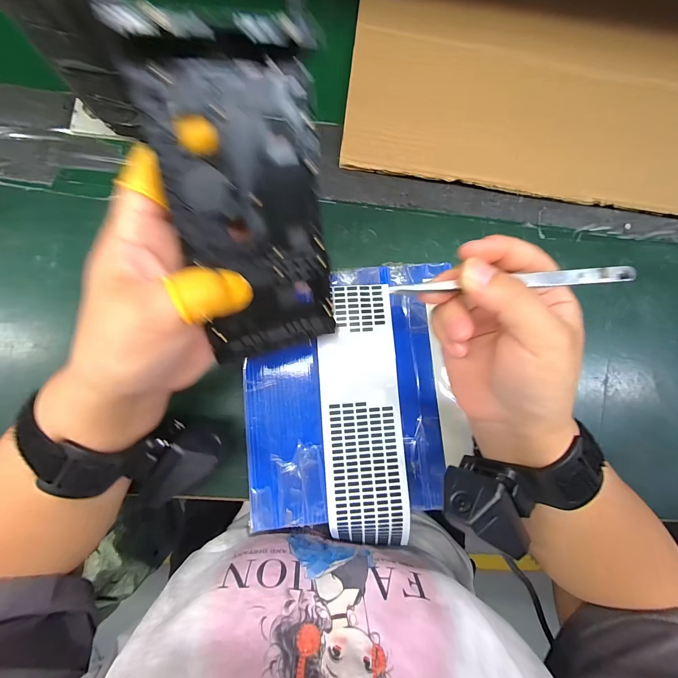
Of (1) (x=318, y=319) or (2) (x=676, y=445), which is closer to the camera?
(1) (x=318, y=319)

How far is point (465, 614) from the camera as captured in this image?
0.657 ft

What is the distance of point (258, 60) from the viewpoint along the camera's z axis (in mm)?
137

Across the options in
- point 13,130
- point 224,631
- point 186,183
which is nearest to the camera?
point 186,183

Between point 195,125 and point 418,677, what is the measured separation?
0.981 ft

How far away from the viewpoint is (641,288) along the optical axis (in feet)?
0.990

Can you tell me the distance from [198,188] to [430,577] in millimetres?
288

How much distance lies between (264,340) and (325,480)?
13.3 centimetres

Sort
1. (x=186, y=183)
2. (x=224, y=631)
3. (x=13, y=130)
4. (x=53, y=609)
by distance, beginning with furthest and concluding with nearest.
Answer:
(x=13, y=130) > (x=53, y=609) > (x=224, y=631) > (x=186, y=183)

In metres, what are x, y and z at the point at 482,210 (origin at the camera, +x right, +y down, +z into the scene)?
(0.137, -0.123, 0.296)

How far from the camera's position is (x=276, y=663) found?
0.167 m

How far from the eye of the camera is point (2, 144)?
0.899 feet

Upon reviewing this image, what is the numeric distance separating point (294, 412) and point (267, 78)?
0.214 meters

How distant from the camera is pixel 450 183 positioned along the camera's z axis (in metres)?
0.293

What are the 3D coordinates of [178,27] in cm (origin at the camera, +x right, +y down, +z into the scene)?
(-5.7, -11.1, 11.1)

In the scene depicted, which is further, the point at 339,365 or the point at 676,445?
the point at 676,445

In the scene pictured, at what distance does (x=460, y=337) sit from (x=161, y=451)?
0.192 m

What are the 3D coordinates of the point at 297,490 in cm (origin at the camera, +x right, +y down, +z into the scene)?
(-3.3, 12.2, 25.0)

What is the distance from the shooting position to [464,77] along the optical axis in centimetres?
39.5

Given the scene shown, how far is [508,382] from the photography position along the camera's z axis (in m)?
0.157

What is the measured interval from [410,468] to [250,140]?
0.821 ft

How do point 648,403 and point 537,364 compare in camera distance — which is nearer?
point 537,364

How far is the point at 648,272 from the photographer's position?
0.301 meters
